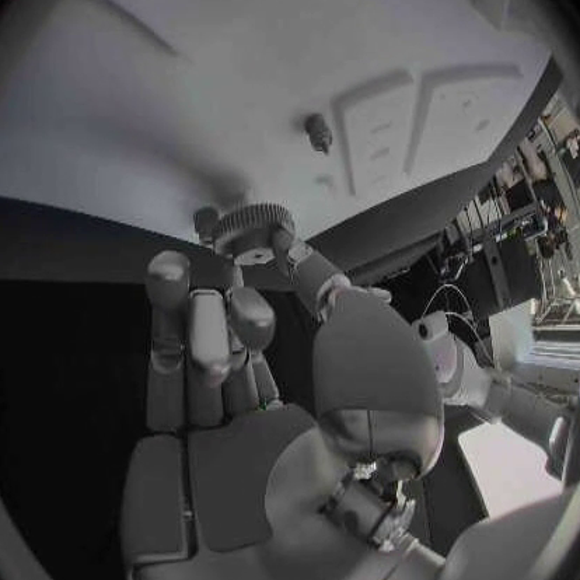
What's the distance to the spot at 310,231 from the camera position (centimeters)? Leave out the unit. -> 26.0
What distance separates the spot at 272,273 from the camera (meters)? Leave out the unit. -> 0.395
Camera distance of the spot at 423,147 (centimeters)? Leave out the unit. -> 13.5
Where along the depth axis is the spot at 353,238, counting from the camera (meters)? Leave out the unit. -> 0.367
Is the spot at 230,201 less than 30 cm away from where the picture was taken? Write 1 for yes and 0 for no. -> 1
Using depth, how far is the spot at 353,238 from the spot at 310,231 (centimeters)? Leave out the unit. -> 14.8
